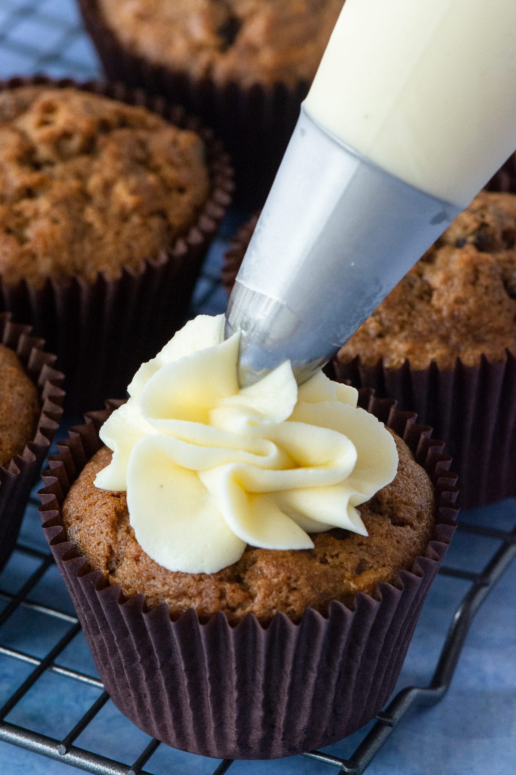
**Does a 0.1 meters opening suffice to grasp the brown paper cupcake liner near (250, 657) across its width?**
Yes

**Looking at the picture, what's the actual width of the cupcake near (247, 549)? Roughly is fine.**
0.07 meters

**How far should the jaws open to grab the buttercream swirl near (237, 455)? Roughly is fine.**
0.05 meters

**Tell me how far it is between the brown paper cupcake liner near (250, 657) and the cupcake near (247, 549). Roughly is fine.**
0.02 meters

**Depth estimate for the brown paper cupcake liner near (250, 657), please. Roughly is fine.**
0.23 meters

